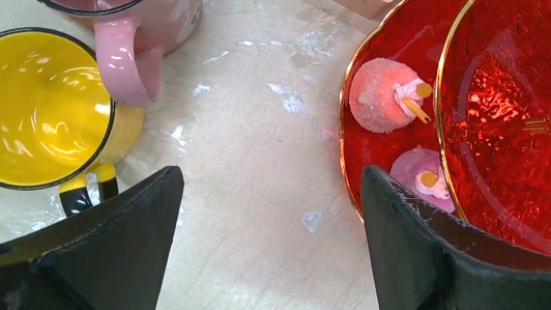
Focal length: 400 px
To switch this shot from landscape to portrait, suppose you rotate it a quarter turn to the right, clockwise. Would the pink sweet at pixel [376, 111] then sit below or above the yellow mug?
Below
Which horizontal direction in the image must a gripper holding the yellow mug go to deliver it to the pink sweet, left or right?
Right
